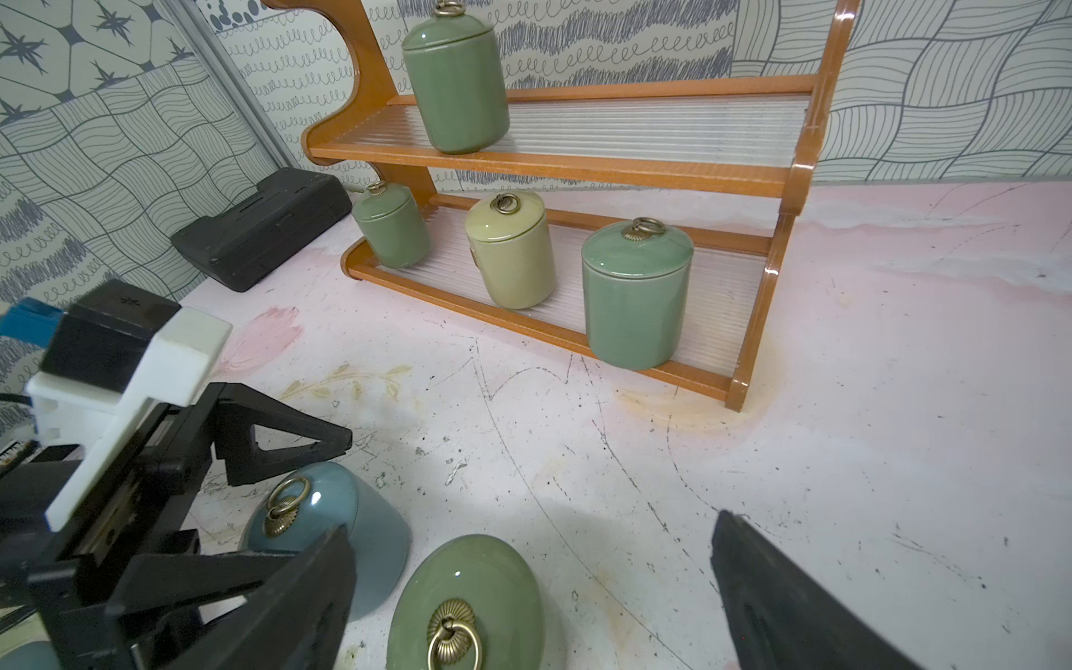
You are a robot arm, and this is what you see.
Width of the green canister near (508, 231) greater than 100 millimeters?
no

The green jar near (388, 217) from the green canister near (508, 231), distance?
A string stretched from the green jar near (388, 217) to the green canister near (508, 231) would measure 184 millimeters.

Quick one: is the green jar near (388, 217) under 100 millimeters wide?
yes

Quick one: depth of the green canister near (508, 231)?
The range from the camera to the green canister near (508, 231) is 334 millimeters.

